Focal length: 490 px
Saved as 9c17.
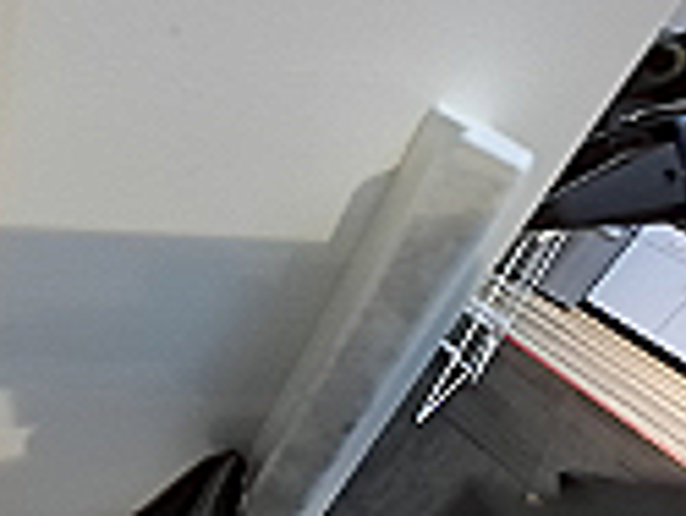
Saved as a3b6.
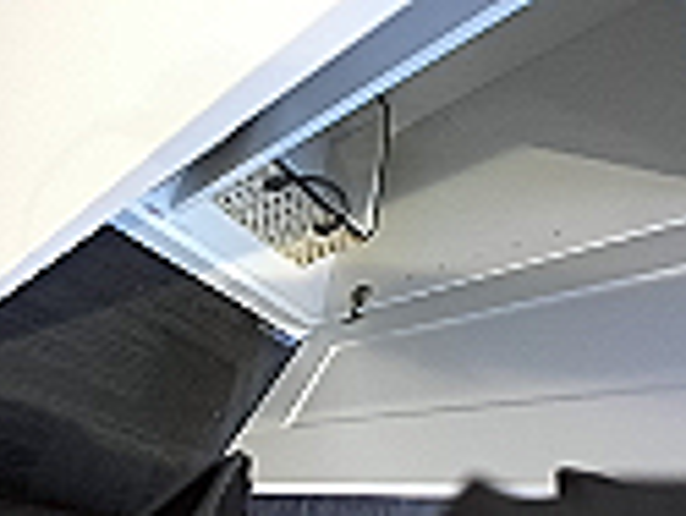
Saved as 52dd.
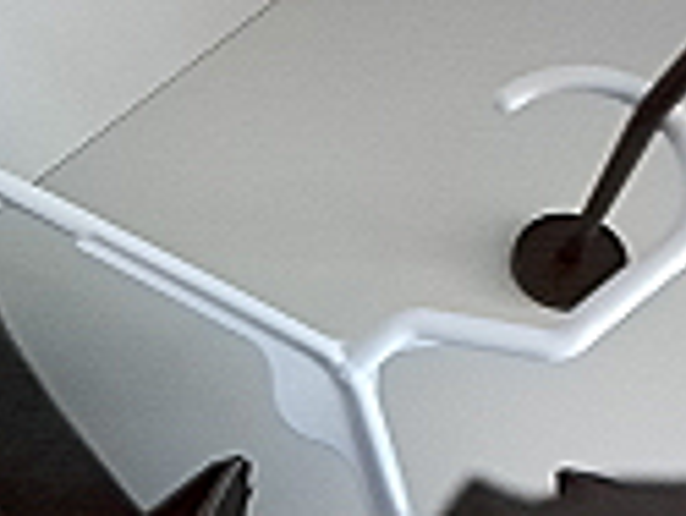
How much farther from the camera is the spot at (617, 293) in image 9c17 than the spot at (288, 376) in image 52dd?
4.04 m.
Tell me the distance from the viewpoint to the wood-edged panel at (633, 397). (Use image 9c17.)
2.96 m.
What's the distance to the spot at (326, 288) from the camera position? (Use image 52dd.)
0.27 m.
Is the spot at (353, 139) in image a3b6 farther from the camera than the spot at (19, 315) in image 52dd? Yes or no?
Yes.
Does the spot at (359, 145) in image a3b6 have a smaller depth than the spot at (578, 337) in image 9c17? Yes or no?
Yes.
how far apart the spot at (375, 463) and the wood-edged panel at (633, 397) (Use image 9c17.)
2.11 m.
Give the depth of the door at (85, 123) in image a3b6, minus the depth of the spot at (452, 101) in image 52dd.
-0.10 m.
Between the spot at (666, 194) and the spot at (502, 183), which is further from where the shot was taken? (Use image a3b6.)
The spot at (502, 183).
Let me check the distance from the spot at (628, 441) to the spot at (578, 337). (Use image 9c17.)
1.05 m.
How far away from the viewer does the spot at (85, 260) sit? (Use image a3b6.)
0.74 m.
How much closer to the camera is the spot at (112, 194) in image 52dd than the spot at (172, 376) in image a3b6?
0.48 m.
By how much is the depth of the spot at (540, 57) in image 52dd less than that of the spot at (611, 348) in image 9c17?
3.22 m.
